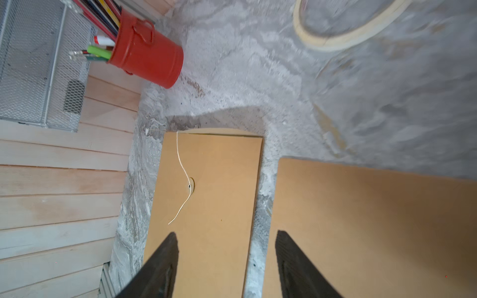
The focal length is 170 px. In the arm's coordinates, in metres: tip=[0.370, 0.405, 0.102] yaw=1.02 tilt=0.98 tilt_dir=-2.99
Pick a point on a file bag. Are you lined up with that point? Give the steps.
File bag: pixel (219, 167)
Going straight down, the gripper lands at: (292, 221)
Offset right in the picture ≈ -0.098 m
Offset up in the picture ≈ 0.052 m
Picture right, in the arm's axes = (cos(yaw), sin(yaw)) = (cos(1.02), sin(1.02)) = (0.523, 0.852)
Picture up, in the arm's axes = (-sin(yaw), cos(yaw)) = (-0.852, 0.523)
Move = offset right × picture right + offset up × picture up = -0.098 × (0.523, 0.852) + 0.052 × (-0.852, 0.523) = (-0.096, -0.056) m
Goal = tip + move = (0.370, 0.405) + (-0.096, -0.056) = (0.274, 0.349) m
Distance to move = √((-0.096)² + (-0.056)²) = 0.111 m
Lined up (within 0.02 m)? 0.111 ≥ 0.02, so no
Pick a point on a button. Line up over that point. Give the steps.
Button: pixel (191, 185)
Going straight down, the gripper lands at: (292, 221)
Offset right in the picture ≈ -0.161 m
Offset up in the picture ≈ 0.030 m
Picture right, in the arm's axes = (cos(yaw), sin(yaw)) = (cos(1.02), sin(1.02)) = (0.523, 0.852)
Picture up, in the arm's axes = (-sin(yaw), cos(yaw)) = (-0.852, 0.523)
Move = offset right × picture right + offset up × picture up = -0.161 × (0.523, 0.852) + 0.030 × (-0.852, 0.523) = (-0.110, -0.121) m
Goal = tip + move = (0.370, 0.405) + (-0.110, -0.121) = (0.260, 0.284) m
Distance to move = √((-0.110)² + (-0.121)²) = 0.164 m
Lined up before the move (within 0.02 m)? 0.164 ≥ 0.02, so no
